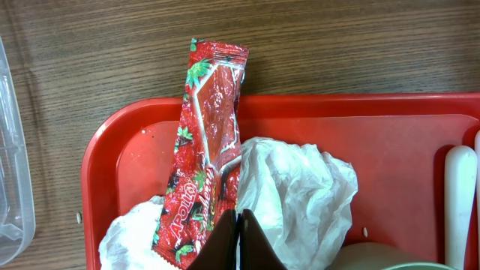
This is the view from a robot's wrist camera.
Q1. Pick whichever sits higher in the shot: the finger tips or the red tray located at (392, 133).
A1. The red tray located at (392, 133)

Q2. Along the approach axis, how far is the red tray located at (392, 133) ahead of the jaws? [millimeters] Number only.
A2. 84

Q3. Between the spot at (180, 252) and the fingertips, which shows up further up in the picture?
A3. The fingertips

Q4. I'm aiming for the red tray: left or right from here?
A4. right

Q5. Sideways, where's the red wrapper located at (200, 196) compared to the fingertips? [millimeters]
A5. 20 left

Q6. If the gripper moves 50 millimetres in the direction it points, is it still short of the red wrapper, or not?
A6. No

